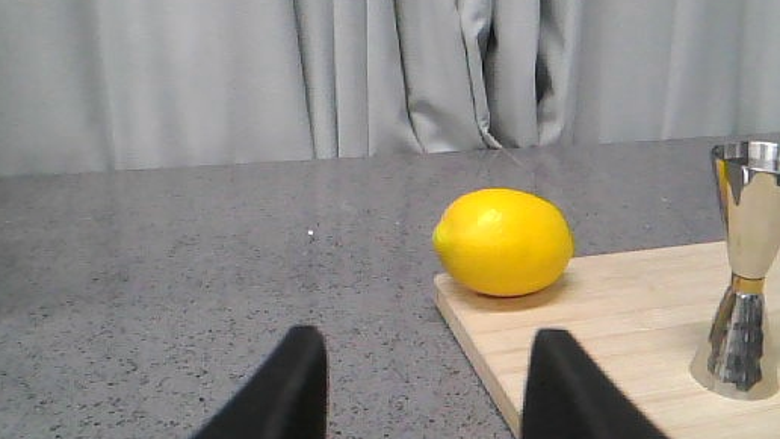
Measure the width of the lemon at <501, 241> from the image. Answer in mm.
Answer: About 82mm
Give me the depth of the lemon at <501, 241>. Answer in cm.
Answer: About 41.6cm
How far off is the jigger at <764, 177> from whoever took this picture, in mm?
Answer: About 334mm
